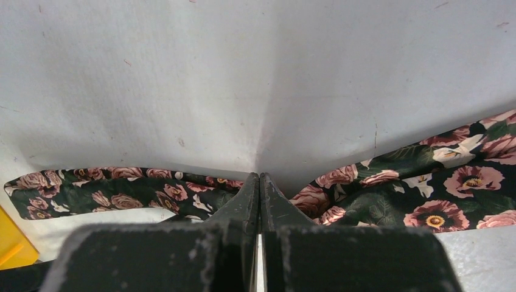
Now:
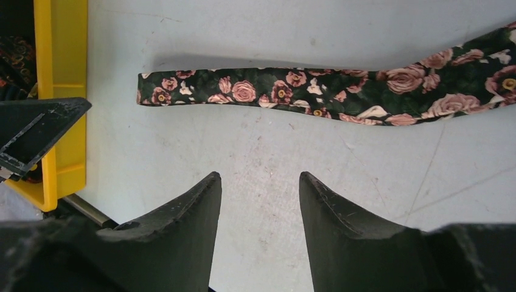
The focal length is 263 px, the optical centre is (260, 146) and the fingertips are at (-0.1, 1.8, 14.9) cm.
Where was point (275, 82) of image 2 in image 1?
[156, 192]
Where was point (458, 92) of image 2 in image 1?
[371, 222]
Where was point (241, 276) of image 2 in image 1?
out of view
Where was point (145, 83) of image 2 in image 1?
[14, 200]
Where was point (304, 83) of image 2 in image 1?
[186, 198]
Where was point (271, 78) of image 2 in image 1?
[149, 189]
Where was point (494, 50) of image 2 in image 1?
[412, 172]
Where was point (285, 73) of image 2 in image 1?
[161, 185]
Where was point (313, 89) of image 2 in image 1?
[199, 205]
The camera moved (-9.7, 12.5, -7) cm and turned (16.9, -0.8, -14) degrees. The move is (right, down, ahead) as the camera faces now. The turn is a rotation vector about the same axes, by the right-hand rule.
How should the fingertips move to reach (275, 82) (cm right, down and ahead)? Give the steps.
In image 1: (156, 192)
Lens distortion: small
With the camera's turn undone = (156, 192) rotated by (-16.9, 0.8, 14) degrees = (133, 248)
Disparity in y = 248 - 82 = 166 px
Pixels from centre = 248 - 146 = 102 px
Depth = (focal length * move down - pixels from centre * move ahead) / disparity = (263 * 12.5 - 102 * (-7)) / 166 = (3287.5 - (-714)) / 166 = 4001.5 / 166 = 24.1 cm
Right of the camera = (x - centre x) * depth / focal length = (275 - 260) * 24.1 / 263 = 1.4 cm
Down from the camera = (y - centre y) * depth / focal length = (82 - 146) * 24.1 / 263 = -5.9 cm
Offset = (right, down, depth) - fingertips = (1.4, -5.9, 24.1) - (-0.1, 1.8, 14.9) = (1.5, -7.7, 9.2) cm
Would the fingertips close on that exact spot? no
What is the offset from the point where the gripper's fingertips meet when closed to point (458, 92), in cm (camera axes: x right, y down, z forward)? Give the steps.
In image 1: (371, 222)
Lens distortion: small
With the camera's turn undone = (371, 222) rotated by (-16.9, 0.8, 14) degrees = (358, 349)
Disparity in y = 349 - 92 = 257 px
Pixels from centre = 349 - 146 = 203 px
Depth = (focal length * move down - pixels from centre * move ahead) / disparity = (263 * 12.5 - 203 * (-7)) / 257 = (3287.5 - (-1421)) / 257 = 4708.5 / 257 = 18.3 cm
Right of the camera ≈ 14.0 cm
Down from the camera ≈ -3.8 cm
Offset = (right, down, depth) - fingertips = (14.0, -3.8, 18.3) - (-0.1, 1.8, 14.9) = (14.1, -5.6, 3.4) cm
Would the fingertips close on that exact spot? no
